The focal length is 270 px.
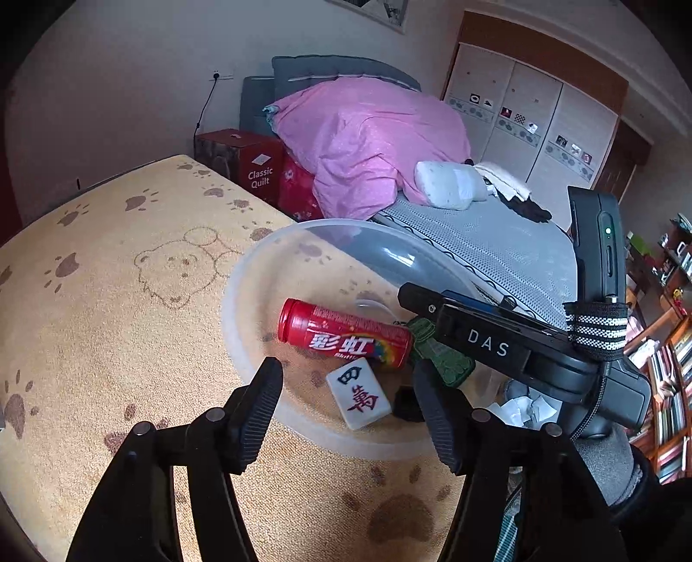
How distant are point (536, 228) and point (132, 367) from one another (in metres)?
2.053

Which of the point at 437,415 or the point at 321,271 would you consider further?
the point at 321,271

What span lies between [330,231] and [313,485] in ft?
0.745

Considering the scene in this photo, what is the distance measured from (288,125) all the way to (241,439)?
1.506 meters

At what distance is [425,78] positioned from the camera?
2268mm

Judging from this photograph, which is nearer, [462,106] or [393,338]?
[393,338]

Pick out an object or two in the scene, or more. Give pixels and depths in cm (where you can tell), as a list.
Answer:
- green bottle-shaped keychain (446, 359): 19.0 cm
- white mahjong tile (361, 394): 15.9 cm
- clear plastic bowl (242, 277)
- red candy tube (344, 335): 17.5 cm

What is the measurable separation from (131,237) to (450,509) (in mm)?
394

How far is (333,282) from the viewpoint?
0.251 m

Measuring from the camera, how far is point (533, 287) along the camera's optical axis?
2.973 ft

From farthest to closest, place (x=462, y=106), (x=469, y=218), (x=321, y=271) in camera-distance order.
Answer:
(x=462, y=106), (x=469, y=218), (x=321, y=271)

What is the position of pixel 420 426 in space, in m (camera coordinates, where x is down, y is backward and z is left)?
(0.093, -0.165, -0.052)

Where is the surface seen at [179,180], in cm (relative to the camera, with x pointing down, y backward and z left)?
(-18.2, -33.5, 26.6)

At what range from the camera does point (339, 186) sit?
1.111m

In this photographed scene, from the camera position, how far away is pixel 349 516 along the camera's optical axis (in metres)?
0.117

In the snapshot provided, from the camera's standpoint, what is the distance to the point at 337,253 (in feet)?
0.929

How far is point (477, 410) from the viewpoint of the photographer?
0.076 m

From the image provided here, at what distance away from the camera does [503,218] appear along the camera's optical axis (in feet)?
4.513
